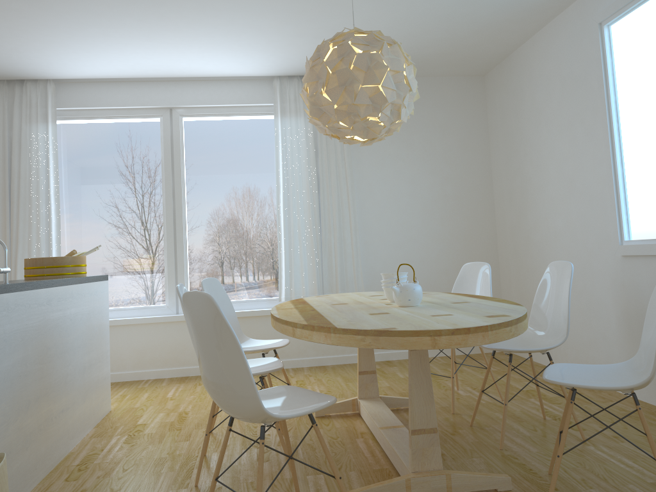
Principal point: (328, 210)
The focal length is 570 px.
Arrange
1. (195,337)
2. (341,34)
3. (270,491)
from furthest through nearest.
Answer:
(341,34), (270,491), (195,337)

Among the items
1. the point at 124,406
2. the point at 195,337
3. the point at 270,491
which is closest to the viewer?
the point at 195,337

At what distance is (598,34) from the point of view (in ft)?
12.1

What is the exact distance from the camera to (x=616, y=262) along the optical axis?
12.1 feet

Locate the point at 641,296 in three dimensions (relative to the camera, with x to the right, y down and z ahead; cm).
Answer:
(192, 53, 347)

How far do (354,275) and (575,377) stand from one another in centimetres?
304

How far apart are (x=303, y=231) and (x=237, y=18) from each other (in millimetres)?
1998

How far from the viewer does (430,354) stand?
5.33 metres

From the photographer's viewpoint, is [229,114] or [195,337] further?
[229,114]

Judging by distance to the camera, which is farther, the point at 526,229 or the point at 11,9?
the point at 526,229

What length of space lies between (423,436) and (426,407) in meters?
0.12

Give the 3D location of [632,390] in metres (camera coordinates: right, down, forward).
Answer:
(1.11, 0.66, 2.06)

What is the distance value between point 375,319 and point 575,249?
8.10 feet

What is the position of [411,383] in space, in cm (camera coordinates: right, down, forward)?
(35, 72, 235)

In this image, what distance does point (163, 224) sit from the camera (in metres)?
5.23

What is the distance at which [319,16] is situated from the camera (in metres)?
4.06

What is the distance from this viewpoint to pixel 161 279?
520cm

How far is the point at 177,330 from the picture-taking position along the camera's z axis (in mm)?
5086

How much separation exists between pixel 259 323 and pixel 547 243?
259 centimetres

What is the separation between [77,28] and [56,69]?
960 millimetres

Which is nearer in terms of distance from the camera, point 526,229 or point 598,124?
point 598,124

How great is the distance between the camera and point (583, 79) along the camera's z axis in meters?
3.97

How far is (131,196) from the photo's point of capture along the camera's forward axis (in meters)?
5.23
